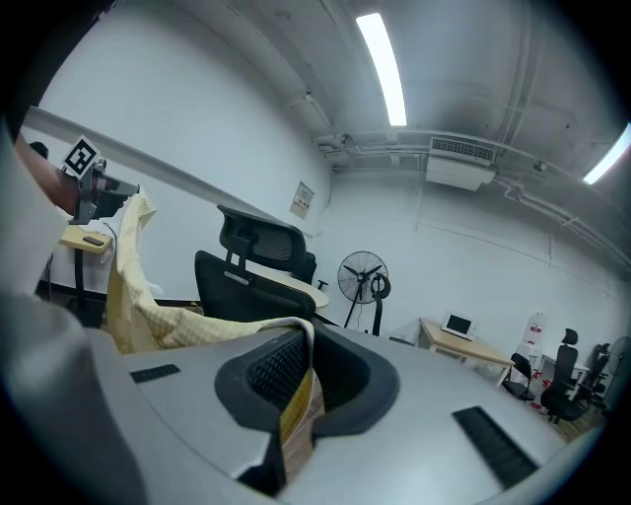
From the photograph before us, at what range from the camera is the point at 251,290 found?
18.05 inches

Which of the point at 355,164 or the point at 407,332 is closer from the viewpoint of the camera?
the point at 407,332

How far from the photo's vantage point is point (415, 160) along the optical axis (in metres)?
2.151

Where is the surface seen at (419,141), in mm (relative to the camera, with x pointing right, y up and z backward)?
(1604, 1703, -1713)

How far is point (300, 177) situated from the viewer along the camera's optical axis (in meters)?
2.308

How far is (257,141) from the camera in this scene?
5.122 ft

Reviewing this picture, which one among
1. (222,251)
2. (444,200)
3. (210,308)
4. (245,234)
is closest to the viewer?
(245,234)

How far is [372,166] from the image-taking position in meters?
2.601

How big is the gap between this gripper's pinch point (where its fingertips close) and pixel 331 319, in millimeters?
2669

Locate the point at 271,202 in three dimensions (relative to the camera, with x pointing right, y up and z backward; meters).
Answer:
(-0.623, 0.697, -2.015)

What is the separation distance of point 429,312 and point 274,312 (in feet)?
7.824

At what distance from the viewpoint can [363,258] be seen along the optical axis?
7.199 ft

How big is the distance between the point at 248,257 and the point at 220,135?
5.516 feet

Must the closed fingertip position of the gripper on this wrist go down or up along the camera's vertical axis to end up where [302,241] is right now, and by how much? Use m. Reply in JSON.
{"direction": "up", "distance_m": 0.086}

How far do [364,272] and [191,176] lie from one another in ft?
8.049

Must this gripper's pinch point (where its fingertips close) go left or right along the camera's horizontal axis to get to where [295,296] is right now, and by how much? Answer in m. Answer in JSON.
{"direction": "left", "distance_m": 0.058}

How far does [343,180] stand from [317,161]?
70.0cm

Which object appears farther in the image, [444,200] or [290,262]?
[444,200]

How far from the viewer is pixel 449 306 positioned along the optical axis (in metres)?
1.688

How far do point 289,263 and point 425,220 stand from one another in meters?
2.508

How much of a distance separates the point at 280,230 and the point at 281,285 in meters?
0.177

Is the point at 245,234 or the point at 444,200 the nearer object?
the point at 245,234

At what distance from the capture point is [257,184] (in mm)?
1764

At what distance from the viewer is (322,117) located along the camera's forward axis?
169.0 centimetres

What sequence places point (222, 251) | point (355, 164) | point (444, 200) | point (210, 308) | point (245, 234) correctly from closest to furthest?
1. point (245, 234)
2. point (210, 308)
3. point (222, 251)
4. point (444, 200)
5. point (355, 164)

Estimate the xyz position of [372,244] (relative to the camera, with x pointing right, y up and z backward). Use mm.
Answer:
(967, 131, -2455)

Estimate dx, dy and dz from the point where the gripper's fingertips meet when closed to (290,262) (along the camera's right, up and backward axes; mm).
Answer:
(-73, 18, -363)
